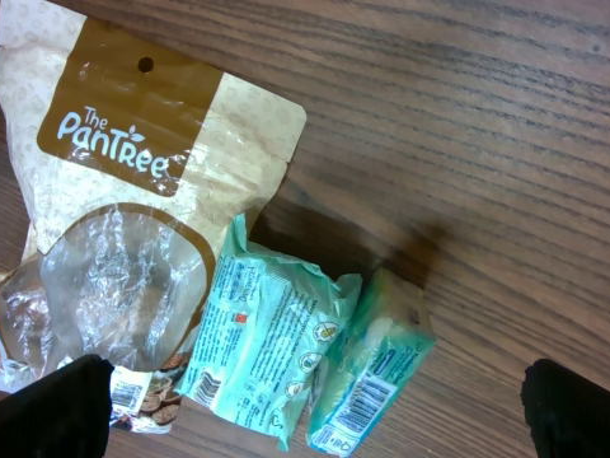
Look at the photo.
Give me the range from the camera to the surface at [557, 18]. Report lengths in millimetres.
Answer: 165 mm
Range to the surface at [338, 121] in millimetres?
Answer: 199 mm
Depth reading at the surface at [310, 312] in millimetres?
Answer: 194 mm
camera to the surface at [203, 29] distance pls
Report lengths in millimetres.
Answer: 205 mm
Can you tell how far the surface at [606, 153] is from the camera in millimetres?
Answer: 172 mm
